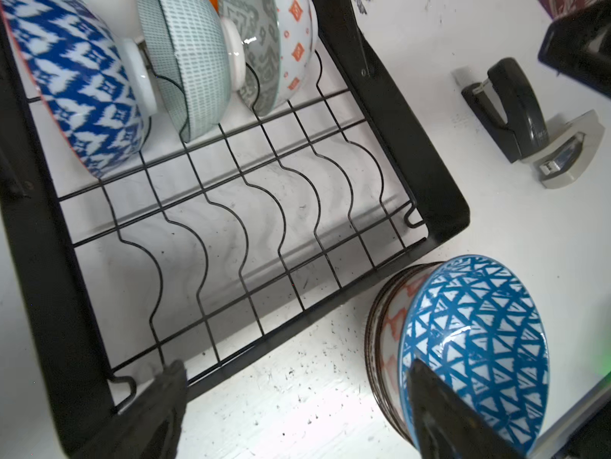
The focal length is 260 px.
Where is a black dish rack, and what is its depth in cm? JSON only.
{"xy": [79, 370], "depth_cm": 15.5}
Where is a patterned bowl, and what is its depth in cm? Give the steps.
Position in the image: (64, 42)
Endpoints: (40, 93), (117, 53)
Apparent span = sqrt((117 - 40)^2 + (93 - 53)^2) = 87 px
True span ≈ 4.8 cm
Distance = focal length * true span / apparent span = 260 * 4.8 / 87 = 14.3 cm
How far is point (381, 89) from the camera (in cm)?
22.9
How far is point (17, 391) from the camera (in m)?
0.186
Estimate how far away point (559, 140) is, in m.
0.286
